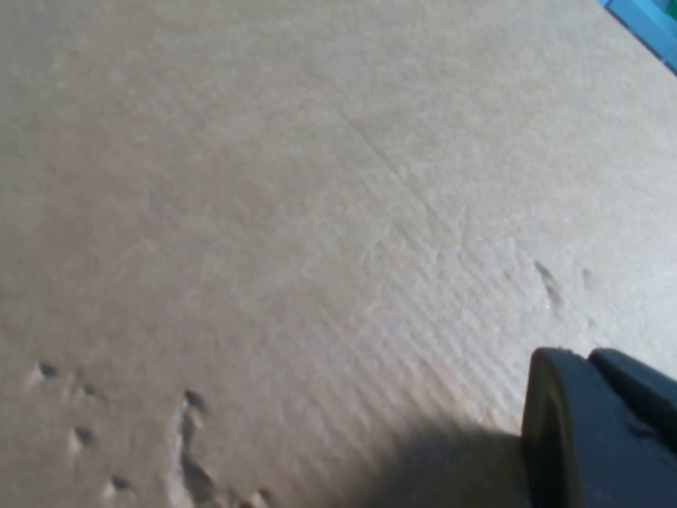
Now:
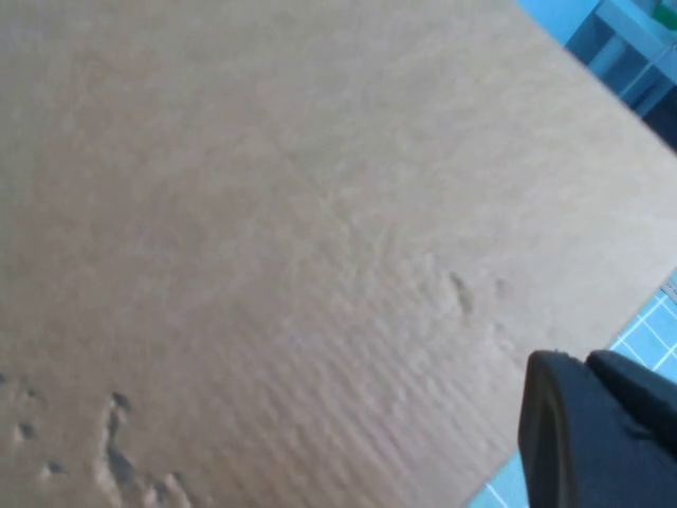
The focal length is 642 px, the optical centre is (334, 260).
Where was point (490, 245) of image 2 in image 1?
[572, 230]
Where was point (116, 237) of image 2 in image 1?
[177, 208]
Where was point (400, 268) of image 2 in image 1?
[483, 253]
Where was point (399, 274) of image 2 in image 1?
[483, 260]
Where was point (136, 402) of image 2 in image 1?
[212, 403]
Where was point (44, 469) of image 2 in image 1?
[108, 485]
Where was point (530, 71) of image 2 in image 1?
[591, 47]
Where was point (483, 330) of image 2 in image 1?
[576, 325]
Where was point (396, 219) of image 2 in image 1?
[473, 199]
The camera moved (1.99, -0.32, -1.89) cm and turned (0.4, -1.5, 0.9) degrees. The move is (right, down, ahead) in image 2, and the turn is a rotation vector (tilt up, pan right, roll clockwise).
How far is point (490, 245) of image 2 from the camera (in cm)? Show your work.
Match in image 1: (572, 230)
Lens distortion: small
With the camera's turn undone = (572, 230) rotated by (-0.4, 1.5, -0.9) degrees = (591, 230)
Shift in x = 591 - 490 = 101 px
Pixels from centre = 591 - 334 = 257 px
Depth = (focal length · move right - pixels from centre · move ahead) / shift = (642 · 1.99 - 257 · (-1.89)) / 101 = (1277.58 - (-485.73)) / 101 = 1763.31 / 101 = 17.5 cm
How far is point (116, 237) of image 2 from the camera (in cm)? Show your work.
Match in image 1: (177, 208)
Lens distortion: small
With the camera's turn undone = (177, 208) rotated by (-0.4, 1.5, -0.9) degrees = (194, 215)
Shift in x = 194 - 116 = 78 px
Pixels from centre = 194 - 334 = -140 px
Depth = (focal length · move right - pixels from centre · move ahead) / shift = (642 · 1.99 - (-140) · (-1.89)) / 78 = (1277.58 - 264.6) / 78 = 1012.98 / 78 = 13.0 cm
